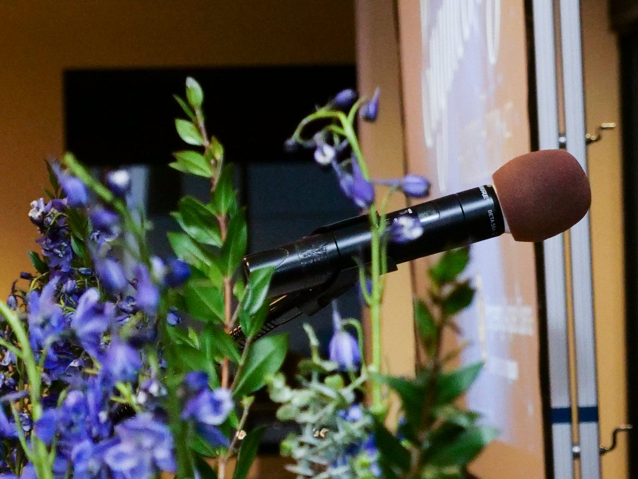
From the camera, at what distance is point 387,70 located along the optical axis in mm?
9184

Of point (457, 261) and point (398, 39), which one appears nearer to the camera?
point (457, 261)

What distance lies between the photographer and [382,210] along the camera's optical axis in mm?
789

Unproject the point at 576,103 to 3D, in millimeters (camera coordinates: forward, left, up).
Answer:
(2638, -371, 196)

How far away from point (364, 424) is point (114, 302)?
0.71 feet

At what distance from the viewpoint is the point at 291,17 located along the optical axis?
43.1 feet

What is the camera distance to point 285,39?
43.0 ft

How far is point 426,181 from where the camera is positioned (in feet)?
2.48

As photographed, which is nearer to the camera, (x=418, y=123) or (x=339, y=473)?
(x=339, y=473)

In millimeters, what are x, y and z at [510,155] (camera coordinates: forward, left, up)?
(3309, -346, 152)

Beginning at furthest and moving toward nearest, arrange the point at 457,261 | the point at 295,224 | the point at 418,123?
1. the point at 295,224
2. the point at 418,123
3. the point at 457,261

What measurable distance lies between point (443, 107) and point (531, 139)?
158 centimetres

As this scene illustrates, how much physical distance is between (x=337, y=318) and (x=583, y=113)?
180 centimetres

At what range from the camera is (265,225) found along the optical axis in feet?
46.3

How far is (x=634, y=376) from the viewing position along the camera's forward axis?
6532 mm

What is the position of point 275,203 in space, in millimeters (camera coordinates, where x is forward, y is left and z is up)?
(13854, 325, 268)

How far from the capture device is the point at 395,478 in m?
0.63

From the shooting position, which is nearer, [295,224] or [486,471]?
[486,471]

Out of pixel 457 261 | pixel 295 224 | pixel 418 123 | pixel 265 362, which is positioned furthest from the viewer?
pixel 295 224

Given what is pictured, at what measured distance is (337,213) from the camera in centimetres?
1331

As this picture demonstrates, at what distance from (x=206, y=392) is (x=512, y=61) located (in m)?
2.70

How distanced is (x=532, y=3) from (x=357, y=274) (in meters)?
1.96

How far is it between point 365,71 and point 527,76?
21.1 feet
